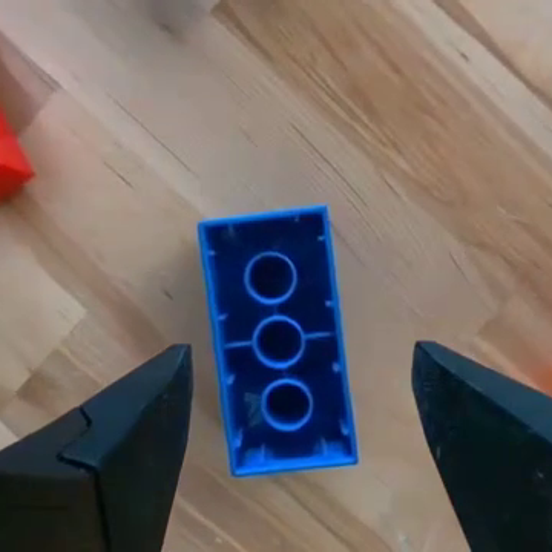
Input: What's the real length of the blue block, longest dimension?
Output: 2.5 inches
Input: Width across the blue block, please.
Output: 1.2 inches
